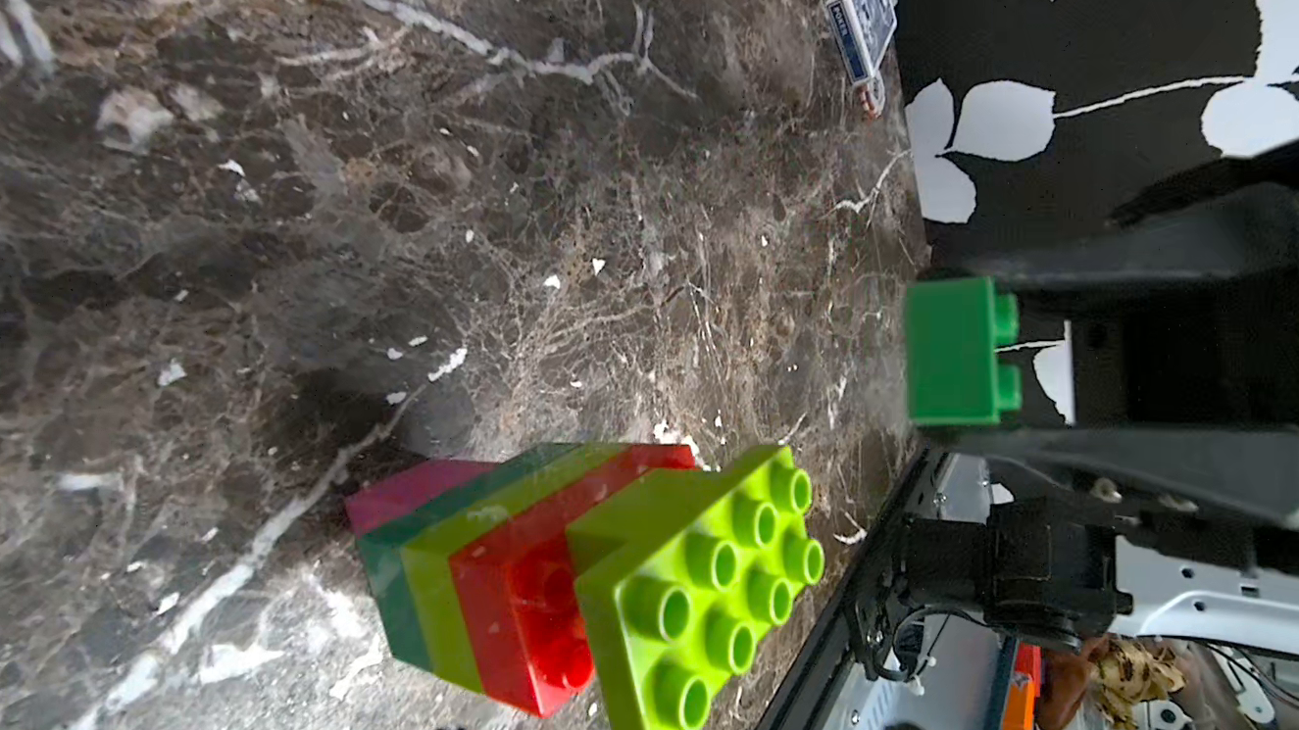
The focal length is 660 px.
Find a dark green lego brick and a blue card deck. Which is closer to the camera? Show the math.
Dark green lego brick: at (955, 353), depth ~ 15.3 cm
Blue card deck: at (859, 16), depth ~ 49.3 cm
Comparison: 15.3 < 49.3
Closer to the camera: dark green lego brick
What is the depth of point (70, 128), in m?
0.151
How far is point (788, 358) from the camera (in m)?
0.419
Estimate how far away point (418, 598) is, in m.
0.147
